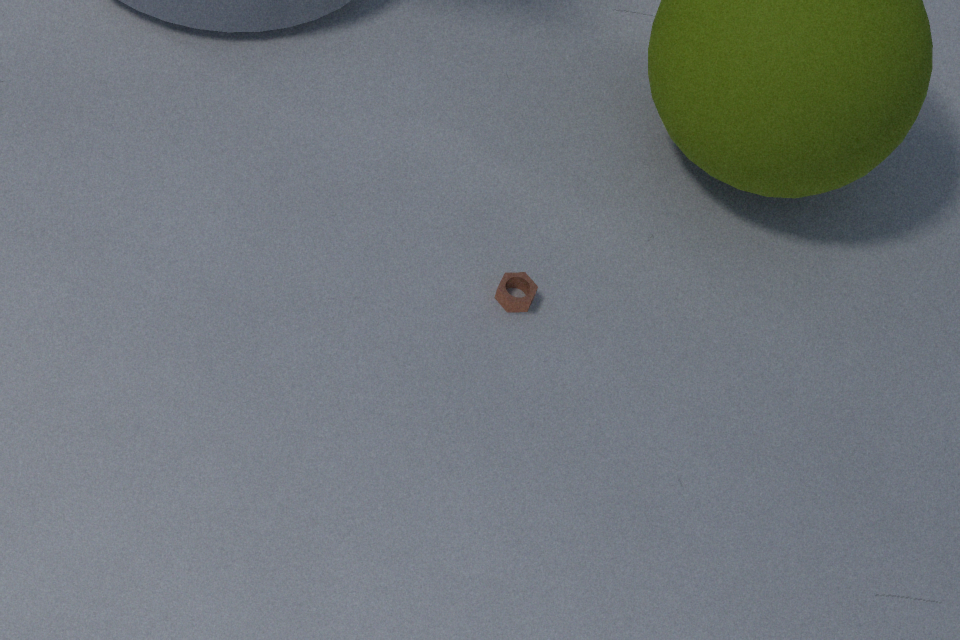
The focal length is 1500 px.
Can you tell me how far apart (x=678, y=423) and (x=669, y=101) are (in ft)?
0.289

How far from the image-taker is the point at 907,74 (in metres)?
0.390

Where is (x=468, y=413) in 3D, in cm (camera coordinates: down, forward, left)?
(2.4, 37.9, 0.3)

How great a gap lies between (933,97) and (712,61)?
116 mm

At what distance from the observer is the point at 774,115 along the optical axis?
0.386 metres

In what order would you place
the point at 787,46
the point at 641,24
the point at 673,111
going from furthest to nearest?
the point at 641,24
the point at 673,111
the point at 787,46

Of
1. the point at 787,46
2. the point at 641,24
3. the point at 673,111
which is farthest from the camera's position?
the point at 641,24

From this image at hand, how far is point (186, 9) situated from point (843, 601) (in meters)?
0.240

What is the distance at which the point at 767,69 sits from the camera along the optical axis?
0.382m

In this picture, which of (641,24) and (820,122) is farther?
(641,24)

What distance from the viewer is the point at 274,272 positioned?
1.288ft

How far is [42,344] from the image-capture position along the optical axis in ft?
1.211

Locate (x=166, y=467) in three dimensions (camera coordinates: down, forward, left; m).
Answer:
(0.035, 0.356, 0.075)

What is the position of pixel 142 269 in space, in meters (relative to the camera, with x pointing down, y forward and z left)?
(-0.013, 0.386, 0.087)

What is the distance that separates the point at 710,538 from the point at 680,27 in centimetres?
13.4

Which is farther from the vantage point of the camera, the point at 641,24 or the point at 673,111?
the point at 641,24

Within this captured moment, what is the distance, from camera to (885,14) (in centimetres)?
38.6

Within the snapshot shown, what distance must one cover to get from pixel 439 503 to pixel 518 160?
0.370ft

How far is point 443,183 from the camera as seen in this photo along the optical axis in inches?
16.48

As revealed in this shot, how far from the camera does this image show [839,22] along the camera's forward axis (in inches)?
15.00

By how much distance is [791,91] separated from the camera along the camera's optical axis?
382 millimetres

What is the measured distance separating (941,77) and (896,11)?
0.317 ft
